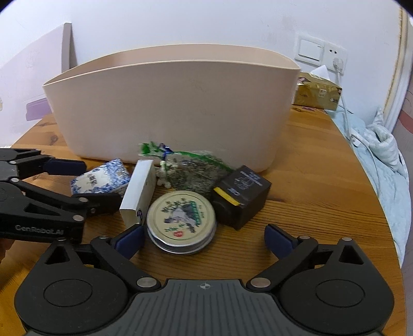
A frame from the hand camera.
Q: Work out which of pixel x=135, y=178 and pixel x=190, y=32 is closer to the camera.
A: Pixel x=135, y=178, I think.
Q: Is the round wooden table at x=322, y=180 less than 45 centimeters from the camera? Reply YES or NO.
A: YES.
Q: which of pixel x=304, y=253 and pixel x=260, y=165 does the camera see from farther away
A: The farther one is pixel x=260, y=165.
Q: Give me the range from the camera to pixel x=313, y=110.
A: Around 36.5 centimeters.
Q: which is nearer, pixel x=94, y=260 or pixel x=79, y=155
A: Pixel x=94, y=260.
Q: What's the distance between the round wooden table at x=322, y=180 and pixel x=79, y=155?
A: Straight line: 31.4 centimeters.
